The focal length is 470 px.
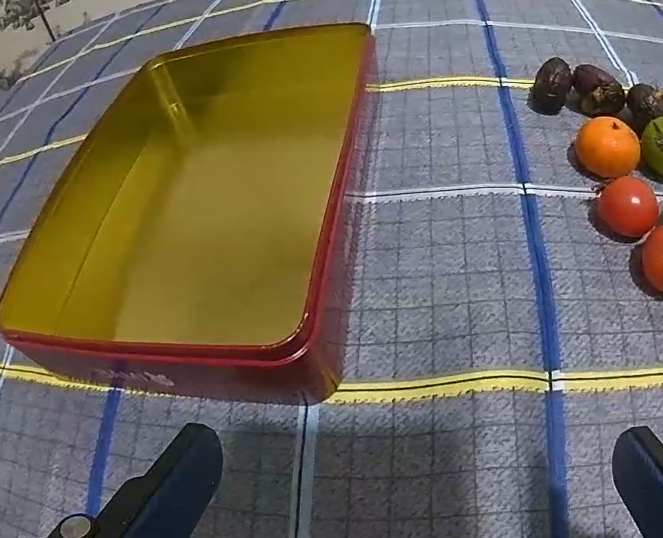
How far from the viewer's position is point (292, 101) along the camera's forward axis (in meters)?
0.318

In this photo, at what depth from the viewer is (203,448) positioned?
9.9 cm

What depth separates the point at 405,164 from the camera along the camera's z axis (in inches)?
10.21

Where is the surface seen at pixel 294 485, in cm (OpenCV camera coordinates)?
(-1.7, 8.4, 16.8)

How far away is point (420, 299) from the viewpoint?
0.673 ft

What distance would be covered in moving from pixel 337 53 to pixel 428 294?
19.3 cm

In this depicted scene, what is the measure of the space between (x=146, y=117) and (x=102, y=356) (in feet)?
0.698

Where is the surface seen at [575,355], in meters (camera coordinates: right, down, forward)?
(0.102, 0.036, 0.173)

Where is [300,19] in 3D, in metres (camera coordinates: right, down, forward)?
(-0.040, -0.245, 0.412)

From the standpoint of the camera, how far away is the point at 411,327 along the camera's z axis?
198 mm

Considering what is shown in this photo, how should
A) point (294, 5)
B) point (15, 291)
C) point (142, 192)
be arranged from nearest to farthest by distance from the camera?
point (15, 291) < point (142, 192) < point (294, 5)

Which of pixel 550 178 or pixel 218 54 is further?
pixel 218 54

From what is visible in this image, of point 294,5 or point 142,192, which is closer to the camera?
point 142,192

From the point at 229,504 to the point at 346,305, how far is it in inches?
3.92

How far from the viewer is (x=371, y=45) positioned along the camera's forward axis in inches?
10.28

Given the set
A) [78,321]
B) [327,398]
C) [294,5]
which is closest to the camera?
[327,398]

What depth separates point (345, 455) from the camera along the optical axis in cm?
17.1

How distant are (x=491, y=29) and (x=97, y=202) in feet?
1.105

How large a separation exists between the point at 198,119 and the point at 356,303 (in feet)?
0.689

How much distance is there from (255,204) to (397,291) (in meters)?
0.102

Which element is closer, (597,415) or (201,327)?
(597,415)

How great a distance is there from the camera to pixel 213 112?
0.333 metres

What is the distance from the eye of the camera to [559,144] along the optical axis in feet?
0.812
